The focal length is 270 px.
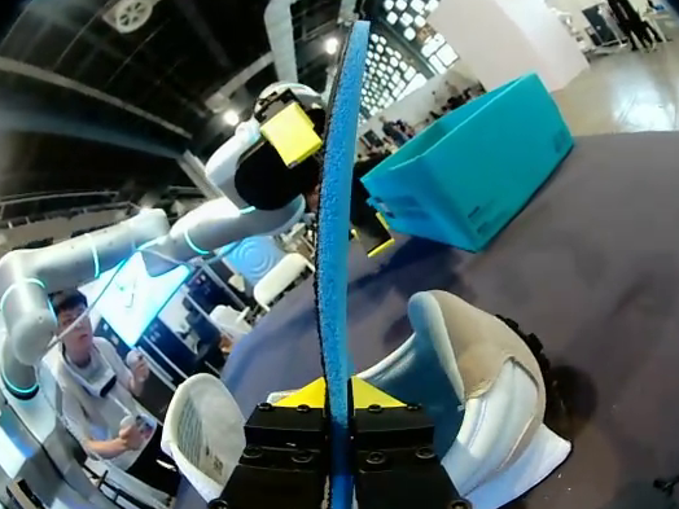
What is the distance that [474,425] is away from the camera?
78mm

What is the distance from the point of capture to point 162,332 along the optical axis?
250.0cm

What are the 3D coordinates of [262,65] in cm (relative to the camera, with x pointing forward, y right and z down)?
(523.5, -183.1, -460.2)

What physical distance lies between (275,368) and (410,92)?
26.021 feet

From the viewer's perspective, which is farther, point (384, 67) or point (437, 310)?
point (384, 67)

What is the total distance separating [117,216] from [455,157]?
7.359 m

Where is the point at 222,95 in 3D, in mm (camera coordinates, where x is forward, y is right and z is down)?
(5283, -2764, -3866)

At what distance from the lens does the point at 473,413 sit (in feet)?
0.265

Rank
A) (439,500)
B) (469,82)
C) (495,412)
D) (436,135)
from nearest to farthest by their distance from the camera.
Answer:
(439,500) < (495,412) < (436,135) < (469,82)

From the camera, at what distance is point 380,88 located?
674.6 centimetres

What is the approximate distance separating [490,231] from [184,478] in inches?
25.79

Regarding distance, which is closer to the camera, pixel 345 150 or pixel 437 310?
pixel 345 150

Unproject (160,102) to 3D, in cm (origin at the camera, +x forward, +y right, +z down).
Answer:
(409.1, -366.5, -323.3)

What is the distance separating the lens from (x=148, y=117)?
4.167 m

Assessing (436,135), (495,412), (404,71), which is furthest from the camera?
(404,71)

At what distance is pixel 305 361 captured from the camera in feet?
1.351

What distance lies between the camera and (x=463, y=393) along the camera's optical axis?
0.087 m

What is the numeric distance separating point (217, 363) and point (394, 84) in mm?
7736

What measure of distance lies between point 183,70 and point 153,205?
139.44 inches

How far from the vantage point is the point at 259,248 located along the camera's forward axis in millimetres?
3217

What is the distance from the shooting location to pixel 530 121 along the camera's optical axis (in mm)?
286

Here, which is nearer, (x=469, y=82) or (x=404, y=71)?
(x=469, y=82)

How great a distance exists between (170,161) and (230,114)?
6.196ft
